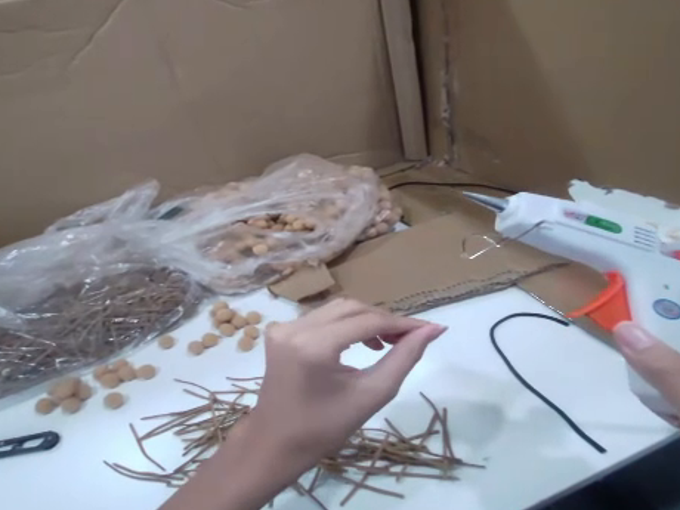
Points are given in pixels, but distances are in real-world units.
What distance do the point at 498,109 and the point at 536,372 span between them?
0.434 meters

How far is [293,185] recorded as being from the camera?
0.540 metres

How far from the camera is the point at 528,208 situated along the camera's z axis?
0.242 metres

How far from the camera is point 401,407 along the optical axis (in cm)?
42.2

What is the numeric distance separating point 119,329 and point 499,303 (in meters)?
0.398

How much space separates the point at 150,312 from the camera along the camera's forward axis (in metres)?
0.521

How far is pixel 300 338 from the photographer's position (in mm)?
230

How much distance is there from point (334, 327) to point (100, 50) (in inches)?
21.60

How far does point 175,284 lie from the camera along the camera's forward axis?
1.862 ft

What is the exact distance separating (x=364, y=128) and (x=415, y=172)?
0.137 metres

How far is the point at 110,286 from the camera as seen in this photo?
0.525 m

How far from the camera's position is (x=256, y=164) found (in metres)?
0.709

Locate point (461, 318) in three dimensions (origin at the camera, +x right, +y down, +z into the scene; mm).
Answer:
(115, 78, 495)

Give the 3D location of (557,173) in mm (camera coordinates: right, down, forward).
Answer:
(274, -141, 627)

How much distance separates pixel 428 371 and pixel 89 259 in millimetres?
394

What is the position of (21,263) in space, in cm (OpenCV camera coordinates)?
(-33.7, 1.2, 47.6)

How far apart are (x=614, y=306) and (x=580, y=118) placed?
0.396 m

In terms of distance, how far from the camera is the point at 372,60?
685 mm
